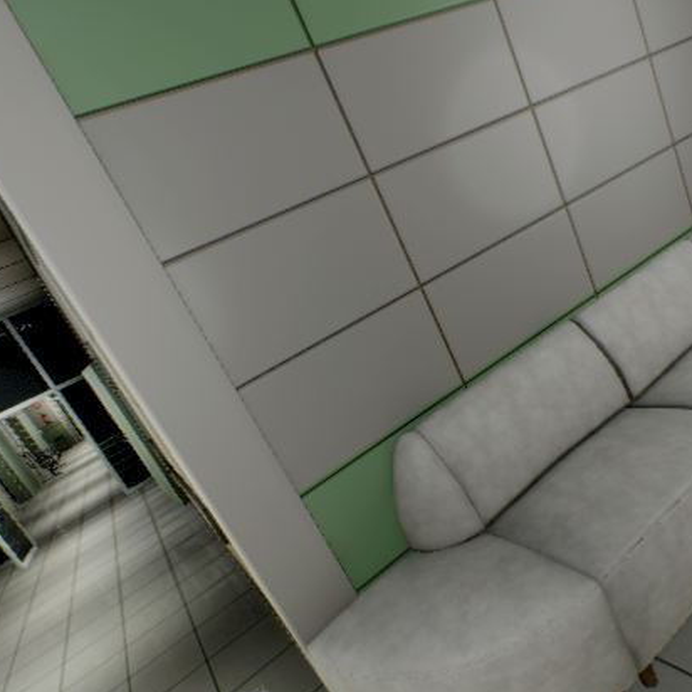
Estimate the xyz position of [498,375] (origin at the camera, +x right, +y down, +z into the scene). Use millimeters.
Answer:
(710, 144, 2417)

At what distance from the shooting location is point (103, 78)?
78.4 inches

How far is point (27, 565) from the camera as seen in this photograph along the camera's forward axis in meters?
7.95

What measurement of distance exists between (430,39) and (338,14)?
434 millimetres

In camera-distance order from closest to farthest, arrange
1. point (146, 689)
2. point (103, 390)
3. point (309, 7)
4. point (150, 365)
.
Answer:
point (150, 365) < point (309, 7) < point (146, 689) < point (103, 390)

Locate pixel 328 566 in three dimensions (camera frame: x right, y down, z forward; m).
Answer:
(-0.07, 0.92, 2.13)

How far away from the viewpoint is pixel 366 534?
2241mm

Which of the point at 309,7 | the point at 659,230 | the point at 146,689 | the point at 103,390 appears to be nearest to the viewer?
the point at 309,7

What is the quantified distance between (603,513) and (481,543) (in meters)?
0.50

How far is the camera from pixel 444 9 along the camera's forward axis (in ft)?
8.37

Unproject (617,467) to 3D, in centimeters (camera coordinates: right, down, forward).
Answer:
(112, 50, 205)

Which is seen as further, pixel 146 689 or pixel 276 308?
pixel 146 689

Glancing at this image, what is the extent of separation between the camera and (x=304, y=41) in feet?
7.47

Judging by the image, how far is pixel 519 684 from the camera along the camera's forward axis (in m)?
1.54

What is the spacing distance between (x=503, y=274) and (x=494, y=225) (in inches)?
9.1

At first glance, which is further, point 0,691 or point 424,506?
point 0,691

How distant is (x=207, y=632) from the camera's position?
3710 mm

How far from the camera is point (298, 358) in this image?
2.18 meters

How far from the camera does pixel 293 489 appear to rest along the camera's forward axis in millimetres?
2101

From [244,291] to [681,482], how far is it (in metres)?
1.79

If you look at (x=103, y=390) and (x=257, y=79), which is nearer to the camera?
(x=257, y=79)

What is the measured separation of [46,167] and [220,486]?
45.8 inches

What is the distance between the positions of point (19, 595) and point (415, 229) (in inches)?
281
